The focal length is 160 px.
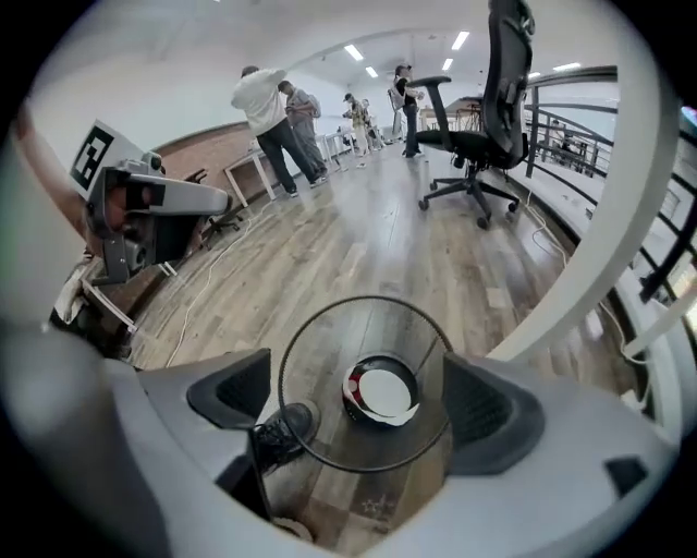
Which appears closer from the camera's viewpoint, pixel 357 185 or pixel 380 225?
pixel 380 225

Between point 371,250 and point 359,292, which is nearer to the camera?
point 359,292

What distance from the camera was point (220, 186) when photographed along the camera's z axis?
73.43 inches

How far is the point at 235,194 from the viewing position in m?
2.130

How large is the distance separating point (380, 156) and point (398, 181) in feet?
7.200

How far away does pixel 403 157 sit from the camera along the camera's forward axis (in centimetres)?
254.1

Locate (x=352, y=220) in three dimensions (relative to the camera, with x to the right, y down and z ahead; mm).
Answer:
(-13, -355, 1057)

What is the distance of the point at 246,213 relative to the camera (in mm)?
2020

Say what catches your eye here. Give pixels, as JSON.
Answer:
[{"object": "round black wire-mesh bin", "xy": [285, 370]}]

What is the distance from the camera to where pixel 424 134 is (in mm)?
713

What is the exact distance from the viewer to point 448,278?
1.890 feet

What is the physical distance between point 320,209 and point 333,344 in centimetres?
116.9

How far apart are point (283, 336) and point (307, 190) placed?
2016 mm

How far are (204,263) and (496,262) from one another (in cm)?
209.4

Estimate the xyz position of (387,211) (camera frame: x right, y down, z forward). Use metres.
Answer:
(0.221, -0.419, 1.052)

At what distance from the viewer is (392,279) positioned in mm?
634

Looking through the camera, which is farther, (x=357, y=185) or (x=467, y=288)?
(x=357, y=185)

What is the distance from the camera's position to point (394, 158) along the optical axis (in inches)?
100.94
